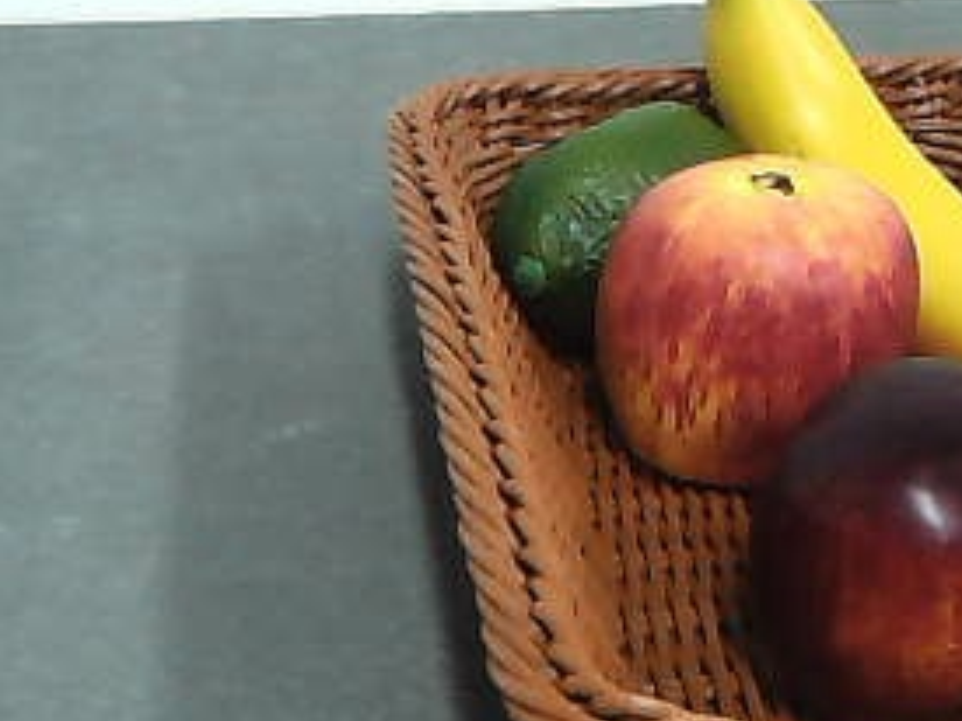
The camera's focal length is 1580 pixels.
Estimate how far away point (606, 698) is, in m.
0.222
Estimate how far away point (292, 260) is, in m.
0.489
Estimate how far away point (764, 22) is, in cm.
41.3
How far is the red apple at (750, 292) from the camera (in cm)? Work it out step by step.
Actual span ≈ 7.4 cm
Opposite edges: (613, 414), (873, 185)
Apparent span = √((873 - 613)² + (414 - 185)²) = 346 px
Distance = focal length × actual span / apparent span = 1580 × 7.4 / 346 = 33.8 cm
